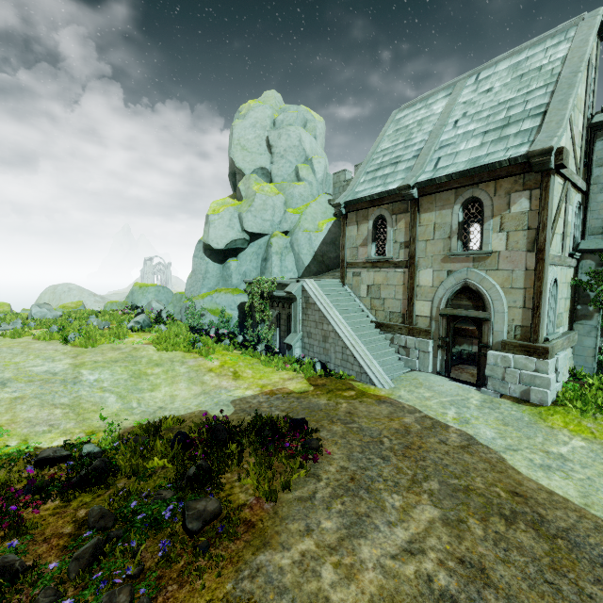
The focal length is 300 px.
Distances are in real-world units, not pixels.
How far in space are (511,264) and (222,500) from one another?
10.4 meters

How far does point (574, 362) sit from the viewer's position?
37.7 ft

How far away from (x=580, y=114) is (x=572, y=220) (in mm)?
3760

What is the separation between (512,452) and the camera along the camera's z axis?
271 inches

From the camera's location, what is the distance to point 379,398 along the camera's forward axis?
392 inches

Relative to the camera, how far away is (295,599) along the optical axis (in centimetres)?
375

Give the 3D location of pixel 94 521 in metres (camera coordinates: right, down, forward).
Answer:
(-3.23, 3.43, 4.70)

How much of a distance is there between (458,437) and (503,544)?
303cm

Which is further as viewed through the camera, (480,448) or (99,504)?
(480,448)

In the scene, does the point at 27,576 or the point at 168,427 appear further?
the point at 168,427

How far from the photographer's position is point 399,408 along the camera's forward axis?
30.1 feet

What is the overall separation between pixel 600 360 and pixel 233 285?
62.7 feet

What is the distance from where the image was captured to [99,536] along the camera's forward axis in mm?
4379

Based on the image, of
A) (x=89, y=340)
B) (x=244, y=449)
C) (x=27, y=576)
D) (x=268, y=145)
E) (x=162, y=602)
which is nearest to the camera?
(x=162, y=602)

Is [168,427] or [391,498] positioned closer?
[391,498]

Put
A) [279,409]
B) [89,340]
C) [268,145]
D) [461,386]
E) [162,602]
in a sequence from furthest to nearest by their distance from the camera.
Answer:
[268,145], [89,340], [461,386], [279,409], [162,602]

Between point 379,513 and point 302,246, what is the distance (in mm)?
16651

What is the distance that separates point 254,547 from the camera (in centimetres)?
446

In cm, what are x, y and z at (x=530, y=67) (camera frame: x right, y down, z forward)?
(869, -886, 1141)

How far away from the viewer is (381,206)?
13609 millimetres

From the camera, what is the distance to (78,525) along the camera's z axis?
485cm

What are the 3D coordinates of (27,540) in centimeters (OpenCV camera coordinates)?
(-415, 362, 457)

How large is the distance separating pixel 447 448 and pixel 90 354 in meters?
12.6
